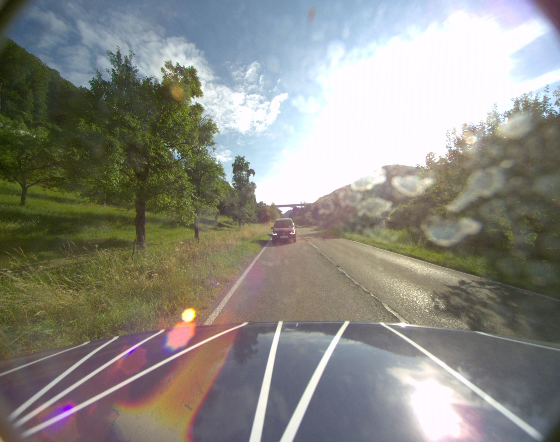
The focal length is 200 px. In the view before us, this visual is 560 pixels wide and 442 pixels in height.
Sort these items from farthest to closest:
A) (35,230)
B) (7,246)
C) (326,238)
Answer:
1. (326,238)
2. (35,230)
3. (7,246)

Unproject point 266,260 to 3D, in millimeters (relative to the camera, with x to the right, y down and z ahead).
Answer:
(-645, 1635, 8621)

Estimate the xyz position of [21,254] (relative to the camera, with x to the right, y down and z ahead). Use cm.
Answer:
(-903, 109, 683)

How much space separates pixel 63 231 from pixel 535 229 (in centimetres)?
1995

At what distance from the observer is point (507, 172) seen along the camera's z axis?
18.9ft

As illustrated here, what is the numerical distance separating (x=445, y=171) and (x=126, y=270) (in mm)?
12447

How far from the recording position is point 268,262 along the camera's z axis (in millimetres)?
8129

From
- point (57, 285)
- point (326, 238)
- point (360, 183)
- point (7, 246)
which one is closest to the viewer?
point (57, 285)

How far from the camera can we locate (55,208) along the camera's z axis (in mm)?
14749

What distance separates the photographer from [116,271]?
5.30 meters

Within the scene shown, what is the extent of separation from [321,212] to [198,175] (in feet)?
143

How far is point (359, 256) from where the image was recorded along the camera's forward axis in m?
8.46

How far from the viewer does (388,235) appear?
17936 millimetres

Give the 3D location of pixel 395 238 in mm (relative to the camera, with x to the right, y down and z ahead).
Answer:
(9763, 1318, 16767)

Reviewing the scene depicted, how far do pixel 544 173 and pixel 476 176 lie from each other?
135 centimetres

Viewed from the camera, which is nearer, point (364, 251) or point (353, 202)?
point (364, 251)

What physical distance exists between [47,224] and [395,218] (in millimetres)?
38006

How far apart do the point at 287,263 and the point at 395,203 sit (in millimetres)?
51327

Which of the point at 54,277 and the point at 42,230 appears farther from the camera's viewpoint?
the point at 42,230

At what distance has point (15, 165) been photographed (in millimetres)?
12376

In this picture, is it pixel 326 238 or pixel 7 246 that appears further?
pixel 326 238

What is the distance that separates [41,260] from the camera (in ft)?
22.1

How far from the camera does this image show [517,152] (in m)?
6.28
